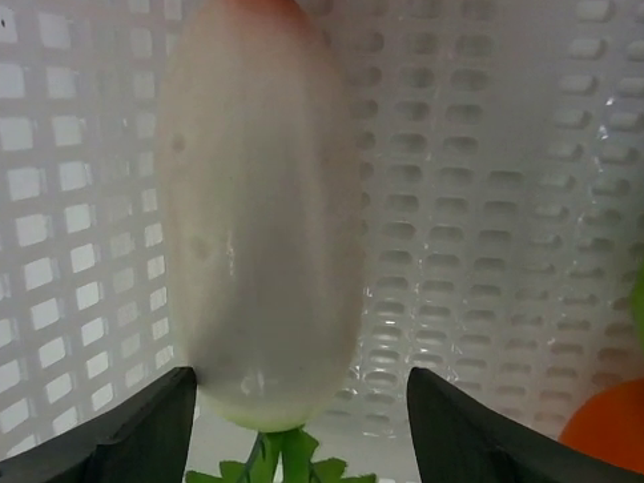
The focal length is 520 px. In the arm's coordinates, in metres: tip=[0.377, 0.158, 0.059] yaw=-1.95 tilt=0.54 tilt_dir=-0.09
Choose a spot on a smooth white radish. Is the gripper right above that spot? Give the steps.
Smooth white radish: pixel (260, 184)
Going straight down, the gripper lands at: (298, 380)
Offset right in the image ≈ -0.008 m
Offset up in the image ≈ 0.055 m
Image right, in the arm's axes = (cos(yaw), sin(yaw)) = (cos(-1.95), sin(-1.95)) = (-0.370, -0.929)
Image up, in the arm's axes = (-sin(yaw), cos(yaw)) = (0.929, -0.370)
Move = offset right · image right + offset up · image up = -0.008 · (-0.370, -0.929) + 0.055 · (0.929, -0.370) = (0.054, -0.013) m
New position = tip + move = (0.377, 0.158) + (0.054, -0.013) = (0.431, 0.145) m
Length of the move = √(0.054² + (-0.013)²) = 0.056 m
Lined up (within 0.02 m)? 0.056 ≥ 0.02, so no
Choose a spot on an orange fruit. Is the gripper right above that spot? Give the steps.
Orange fruit: pixel (635, 426)
Going straight down, the gripper lands at: (298, 380)
Offset right in the image ≈ 0.095 m
Offset up in the image ≈ -0.013 m
Image right, in the arm's axes = (cos(yaw), sin(yaw)) = (cos(-1.95), sin(-1.95)) = (-0.370, -0.929)
Image up, in the arm's axes = (-sin(yaw), cos(yaw)) = (0.929, -0.370)
Move = offset right · image right + offset up · image up = 0.095 · (-0.370, -0.929) + (-0.013) · (0.929, -0.370) = (-0.047, -0.083) m
New position = tip + move = (0.377, 0.158) + (-0.047, -0.083) = (0.330, 0.075) m
Length of the move = √((-0.047)² + (-0.083)²) = 0.095 m
Lined up (within 0.02 m)? 0.095 ≥ 0.02, so no
